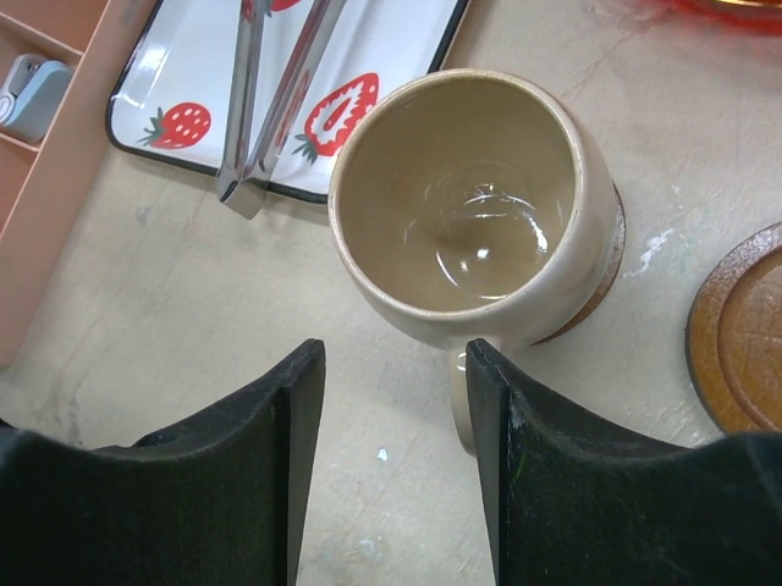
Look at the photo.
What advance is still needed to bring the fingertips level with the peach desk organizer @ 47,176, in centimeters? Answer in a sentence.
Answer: Depth-wise, along the approach, the peach desk organizer @ 47,176 lies in front of the fingers by 21.1 centimeters.
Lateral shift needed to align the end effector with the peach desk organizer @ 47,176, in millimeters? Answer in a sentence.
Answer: In the left-right direction, the peach desk organizer @ 47,176 is displaced from the claw by 260 millimeters left.
